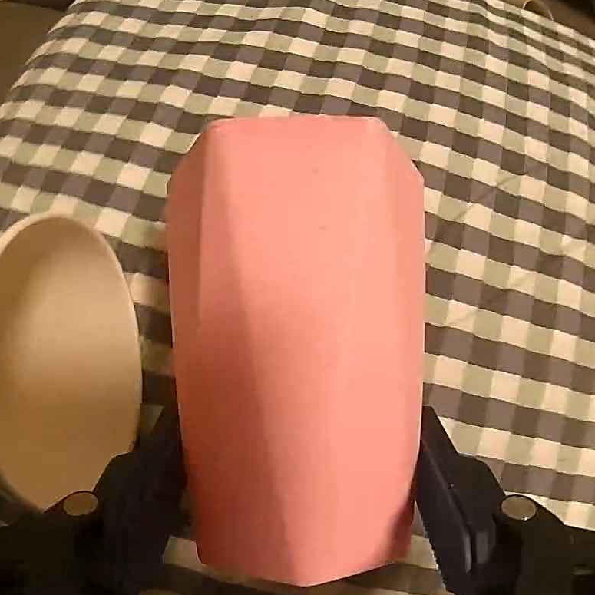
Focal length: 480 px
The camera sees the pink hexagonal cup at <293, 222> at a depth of 0.090 metres.
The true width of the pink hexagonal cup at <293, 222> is 0.053 metres.
